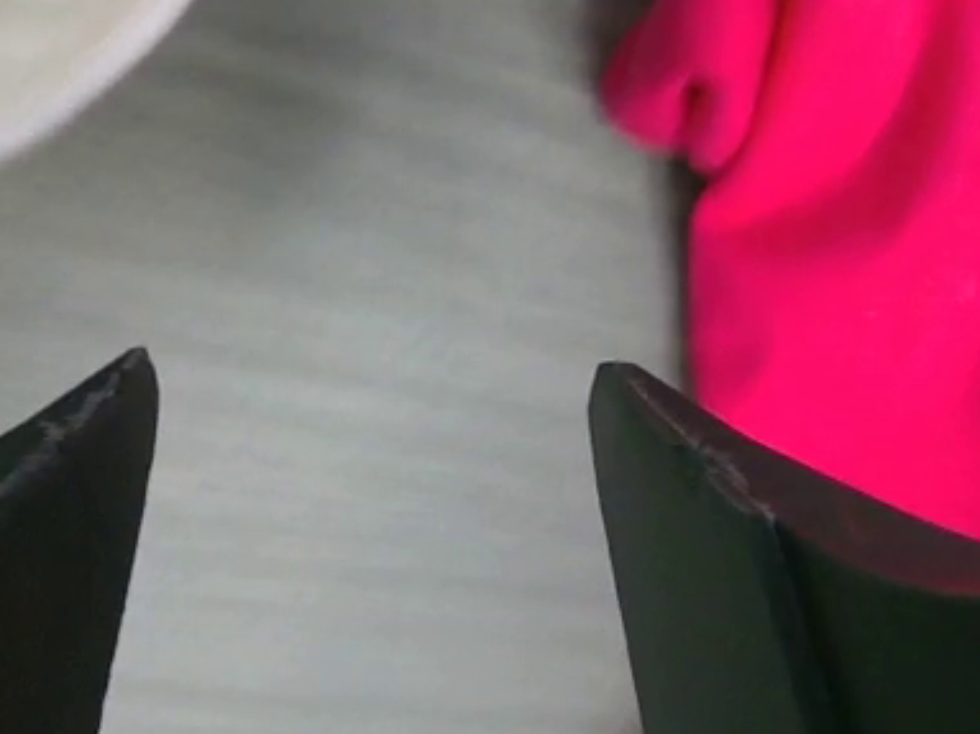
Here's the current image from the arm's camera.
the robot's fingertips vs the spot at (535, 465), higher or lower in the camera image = Higher
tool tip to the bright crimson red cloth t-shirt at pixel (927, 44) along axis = 2.8 inches
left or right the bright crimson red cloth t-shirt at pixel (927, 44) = Right
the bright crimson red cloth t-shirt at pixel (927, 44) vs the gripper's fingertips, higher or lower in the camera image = Higher
